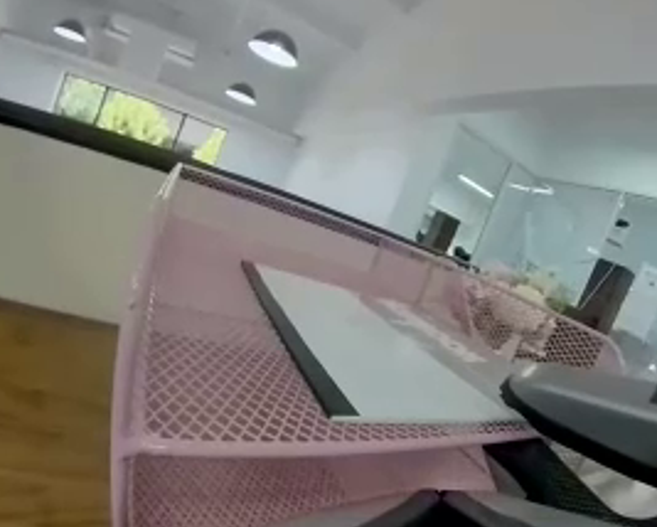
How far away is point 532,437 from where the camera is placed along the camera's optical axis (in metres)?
0.106

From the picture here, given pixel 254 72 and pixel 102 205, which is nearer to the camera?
pixel 102 205

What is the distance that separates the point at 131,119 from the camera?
5171mm

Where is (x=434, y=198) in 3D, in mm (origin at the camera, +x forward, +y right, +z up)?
(3761, 1073, 701)

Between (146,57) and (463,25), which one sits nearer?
(463,25)

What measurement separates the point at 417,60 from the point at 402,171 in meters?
1.160

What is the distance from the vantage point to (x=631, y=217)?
2.782 metres

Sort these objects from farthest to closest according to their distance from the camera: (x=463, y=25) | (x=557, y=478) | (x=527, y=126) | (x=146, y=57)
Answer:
(x=146, y=57) → (x=527, y=126) → (x=463, y=25) → (x=557, y=478)

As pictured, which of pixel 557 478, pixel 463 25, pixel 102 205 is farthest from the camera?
pixel 463 25

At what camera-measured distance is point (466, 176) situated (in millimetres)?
3844

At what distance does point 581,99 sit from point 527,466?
2.402 meters

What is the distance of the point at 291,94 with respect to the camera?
5666 millimetres

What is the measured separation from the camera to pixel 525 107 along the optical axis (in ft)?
7.575

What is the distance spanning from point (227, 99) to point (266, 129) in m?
0.737

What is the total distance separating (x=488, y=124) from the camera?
3585 millimetres

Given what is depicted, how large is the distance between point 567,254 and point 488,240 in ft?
3.093

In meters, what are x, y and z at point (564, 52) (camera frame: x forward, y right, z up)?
(1.788, 1.309, 1.321)

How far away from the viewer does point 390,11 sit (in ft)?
12.918

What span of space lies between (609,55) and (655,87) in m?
0.383

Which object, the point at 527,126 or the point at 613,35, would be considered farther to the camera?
the point at 527,126

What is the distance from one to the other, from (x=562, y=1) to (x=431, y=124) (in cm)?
166.9

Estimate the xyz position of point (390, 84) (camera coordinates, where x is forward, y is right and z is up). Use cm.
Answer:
(379.6, 57.4, 191.0)

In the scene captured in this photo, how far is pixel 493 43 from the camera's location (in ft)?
8.004
